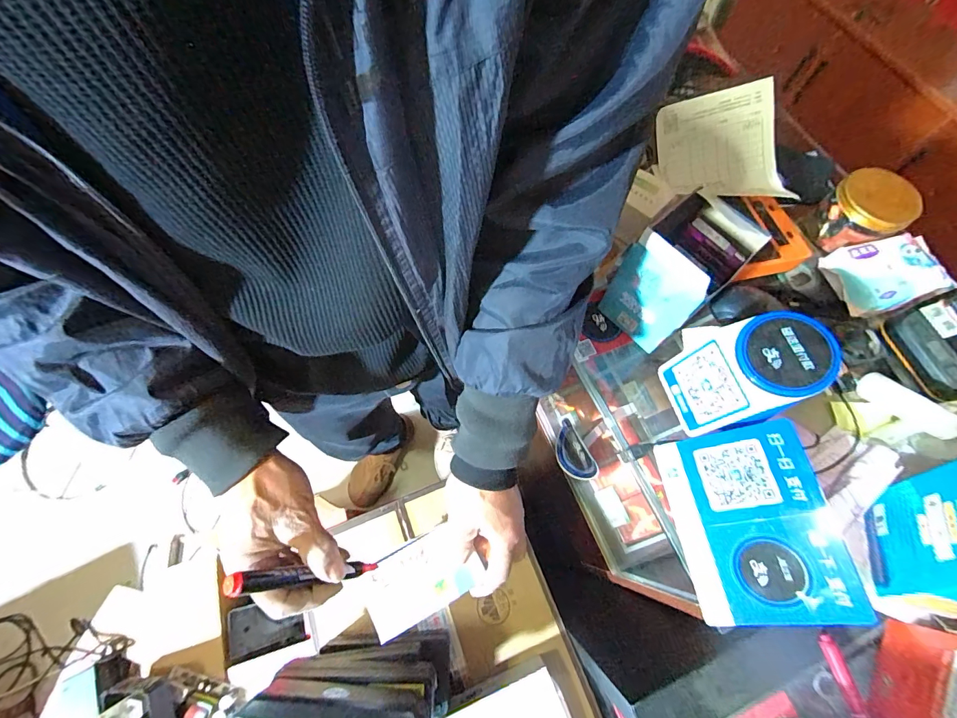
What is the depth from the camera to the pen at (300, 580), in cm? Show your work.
Edges: (221, 587), (375, 563)
Real size across the view ≈ 12.6 cm
Size in the image = √((375 − 221)² + (587 − 563)²) = 156 px
Focal length ≈ 410 px
Depth = focal length × real size ÷ size in the image = 410 × 12.6 ÷ 156 = 33.1 cm
